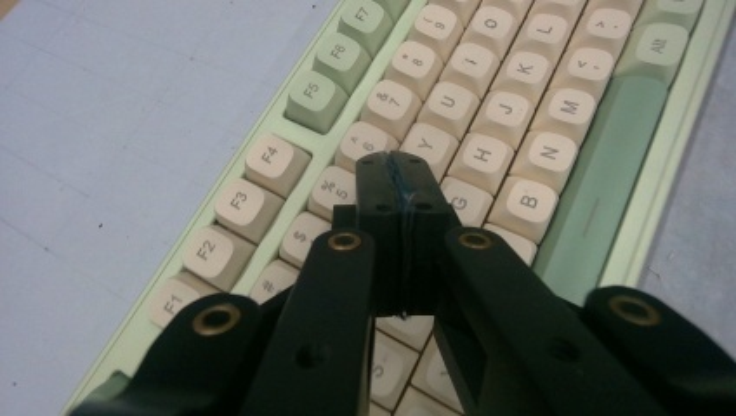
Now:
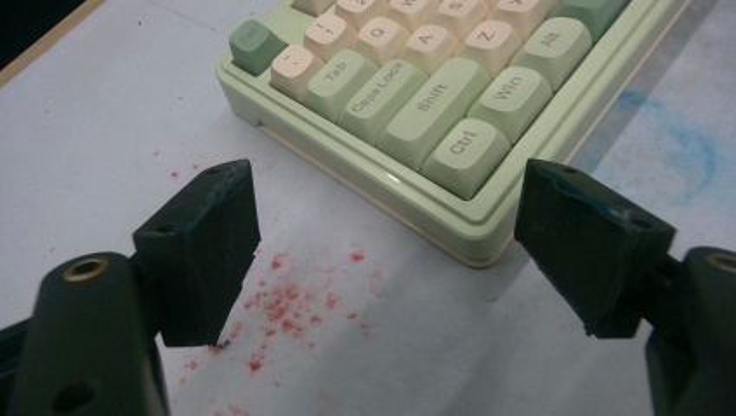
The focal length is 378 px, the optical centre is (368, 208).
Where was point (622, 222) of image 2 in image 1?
on the gripper
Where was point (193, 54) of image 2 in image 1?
[23, 295]
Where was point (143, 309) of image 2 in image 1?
on the gripper
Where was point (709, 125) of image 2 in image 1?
out of view
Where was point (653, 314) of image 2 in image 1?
on the gripper
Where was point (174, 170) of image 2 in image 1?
out of view
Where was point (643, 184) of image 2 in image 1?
out of view
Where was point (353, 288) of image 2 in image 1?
out of view
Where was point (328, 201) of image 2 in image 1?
out of view
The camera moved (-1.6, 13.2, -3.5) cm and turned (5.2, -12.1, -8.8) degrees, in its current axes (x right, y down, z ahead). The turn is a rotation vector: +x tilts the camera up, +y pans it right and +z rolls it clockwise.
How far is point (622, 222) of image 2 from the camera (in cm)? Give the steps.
In image 1: it moves with the camera, so can't triangulate
Estimated depth ≈ 7.1 cm
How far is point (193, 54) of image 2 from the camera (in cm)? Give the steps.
In image 1: (23, 295)
Lens distortion: small
Without the rotation = (23, 295) rotated by (-5.2, 12.1, 8.8) degrees = (133, 274)
Disparity in y = 274 - 54 = 220 px
Pixels from centre = 274 - 208 = 66 px
Depth = (focal length × move down - pixels from centre × move ahead) / disparity = (378 × 13.2 - 66 × (-3.5)) / 220 = (4989.6 - (-231)) / 220 = 5220.6 / 220 = 23.7 cm
